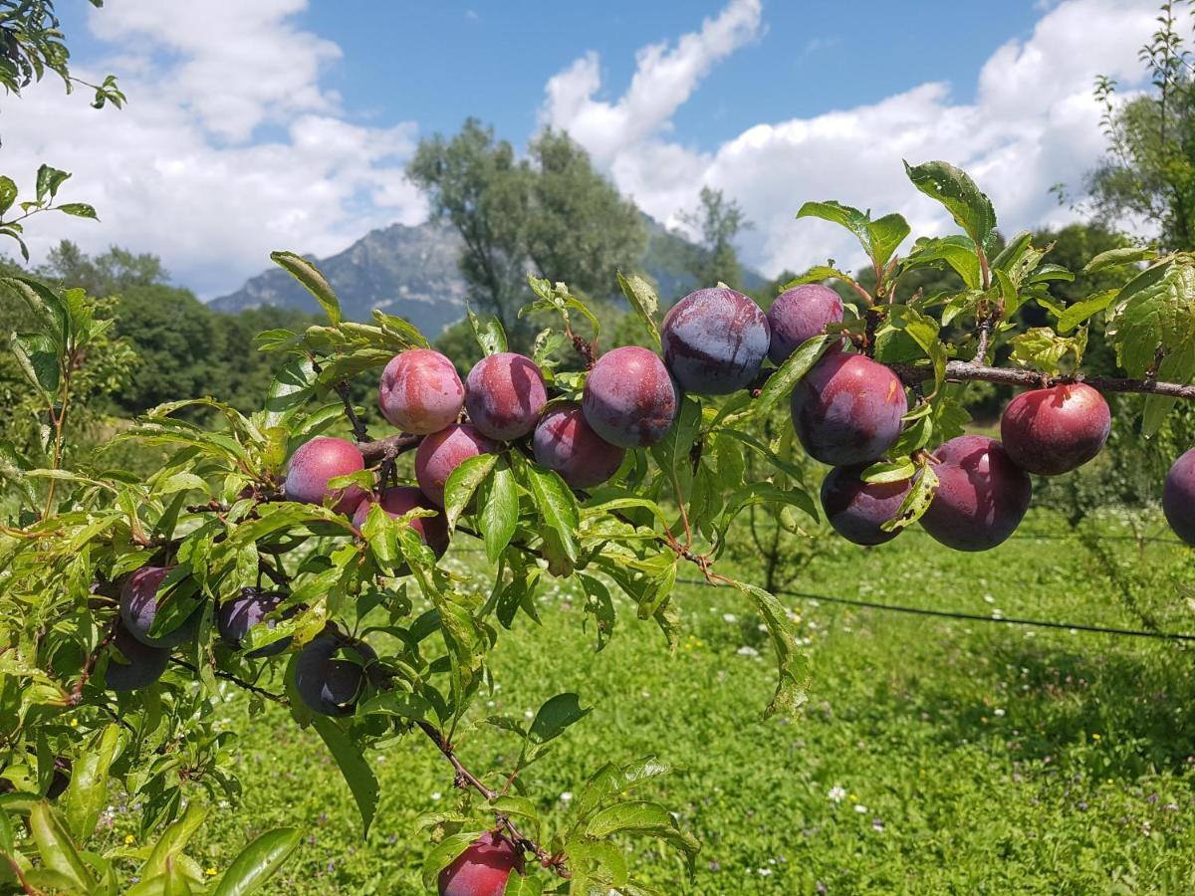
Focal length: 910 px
Looking at this photo, what's the depth of the green leaf at (x=783, y=652)? [meters] -> About 0.409 m.
Please tell me the depth of the brown branch at (x=490, y=796) as seen from the camera. [meters] -> Somewhere near 0.465 m.
Where along the depth axis is the surface at (x=1051, y=431), counting from the camera? [meters] -> It's roughly 0.388 m from the lens.
distance from camera to the serrated leaf at (x=957, y=198)? [meters] -> Looks like 0.383 m.
